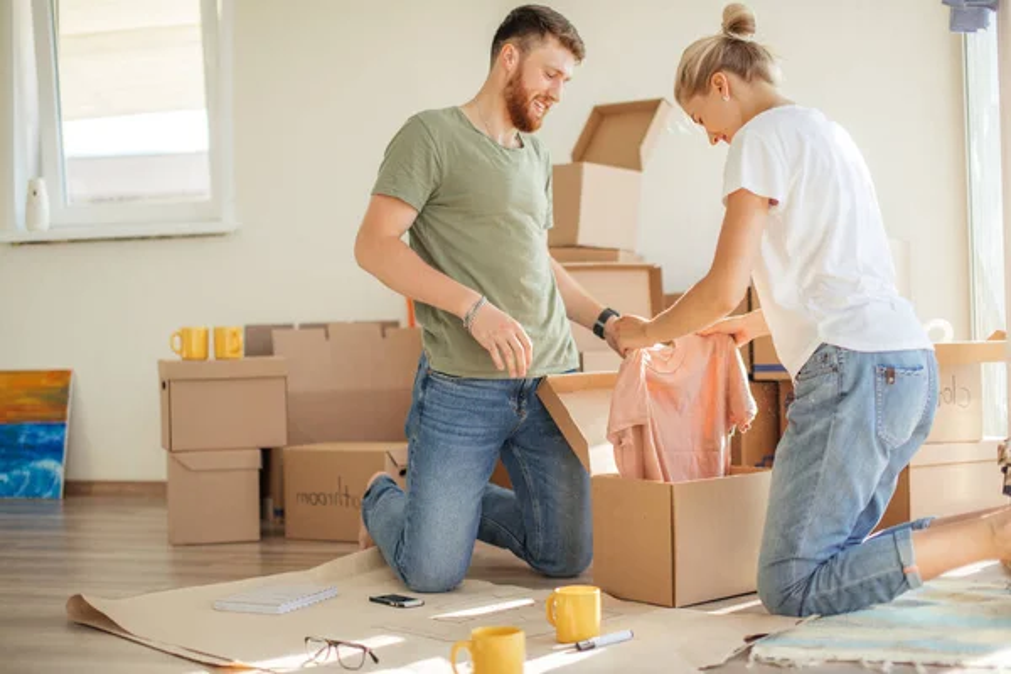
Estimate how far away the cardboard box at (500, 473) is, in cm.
330.9
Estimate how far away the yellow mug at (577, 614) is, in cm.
186.4
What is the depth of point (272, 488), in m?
3.486
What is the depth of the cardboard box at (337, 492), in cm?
319.3
